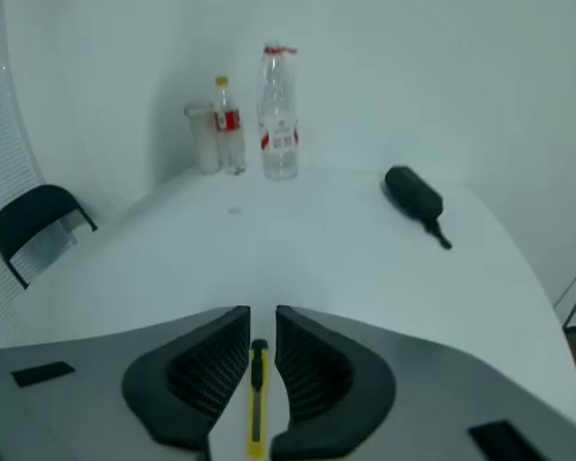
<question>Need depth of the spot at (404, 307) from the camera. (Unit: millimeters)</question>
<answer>228</answer>
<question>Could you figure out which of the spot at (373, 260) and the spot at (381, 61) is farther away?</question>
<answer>spot at (381, 61)</answer>
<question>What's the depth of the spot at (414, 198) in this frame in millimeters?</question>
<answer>348</answer>
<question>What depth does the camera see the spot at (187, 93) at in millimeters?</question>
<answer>463</answer>
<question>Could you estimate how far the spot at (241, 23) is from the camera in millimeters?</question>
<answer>334</answer>
